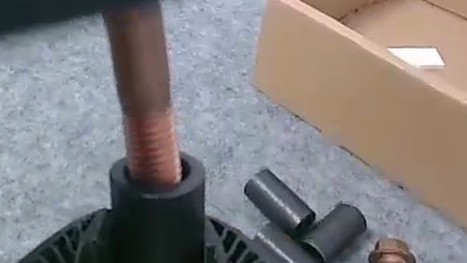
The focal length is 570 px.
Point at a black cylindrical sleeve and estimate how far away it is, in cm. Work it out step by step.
Pixel: (156, 247)
Endpoints: (112, 247), (204, 247)
Span in the image = 204 - 112 = 92 px
Actual span ~ 2.0 cm
Depth = focal length * actual span / span in the image = 570 * 2.0 / 92 = 12.4 cm
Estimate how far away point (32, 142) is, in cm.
31.4
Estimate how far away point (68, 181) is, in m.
0.297
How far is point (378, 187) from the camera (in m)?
0.311
